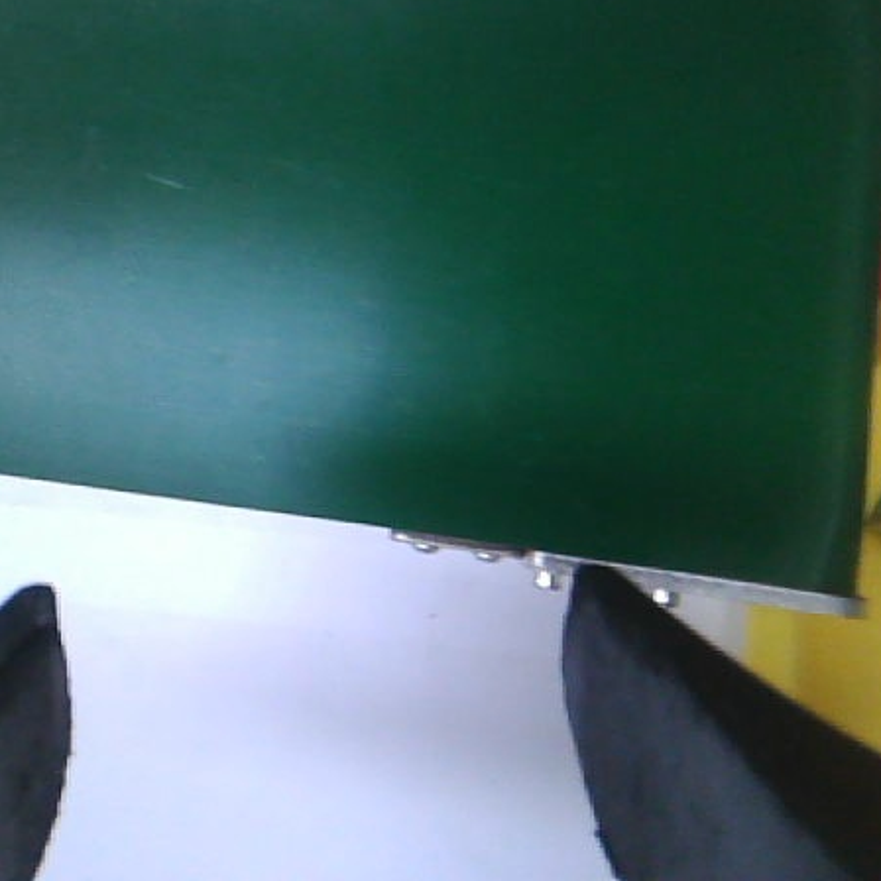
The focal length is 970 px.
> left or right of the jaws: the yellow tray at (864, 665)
right
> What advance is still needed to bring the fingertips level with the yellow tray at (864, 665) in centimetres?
15.0
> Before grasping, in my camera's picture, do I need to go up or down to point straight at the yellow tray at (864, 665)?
down
